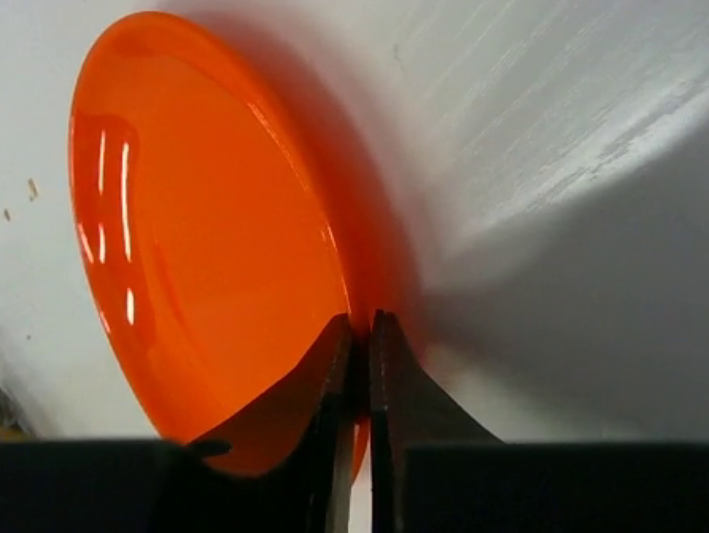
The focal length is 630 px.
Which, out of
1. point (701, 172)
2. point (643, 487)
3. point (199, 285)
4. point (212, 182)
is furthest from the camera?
point (199, 285)

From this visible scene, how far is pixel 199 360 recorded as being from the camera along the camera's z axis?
22.0 centimetres

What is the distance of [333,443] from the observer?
7.6cm

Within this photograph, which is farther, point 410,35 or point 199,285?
point 199,285

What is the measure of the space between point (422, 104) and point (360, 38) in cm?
2.1

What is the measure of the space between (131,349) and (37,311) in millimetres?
225

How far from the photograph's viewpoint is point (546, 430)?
13.4cm

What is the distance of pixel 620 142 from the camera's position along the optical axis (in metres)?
0.100

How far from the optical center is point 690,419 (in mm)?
108

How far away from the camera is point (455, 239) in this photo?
134 millimetres

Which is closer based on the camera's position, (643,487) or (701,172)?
(643,487)

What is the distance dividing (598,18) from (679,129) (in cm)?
2.2

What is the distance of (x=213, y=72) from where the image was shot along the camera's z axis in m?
0.156

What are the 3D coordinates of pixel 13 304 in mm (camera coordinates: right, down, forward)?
(-244, 27, 463)

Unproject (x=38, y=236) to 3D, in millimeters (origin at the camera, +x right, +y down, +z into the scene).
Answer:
(-176, -17, 359)

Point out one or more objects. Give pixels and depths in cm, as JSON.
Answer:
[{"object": "orange plate", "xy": [197, 242], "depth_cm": 19.6}]

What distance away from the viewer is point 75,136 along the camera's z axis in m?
0.207

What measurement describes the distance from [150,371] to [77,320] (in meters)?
0.154
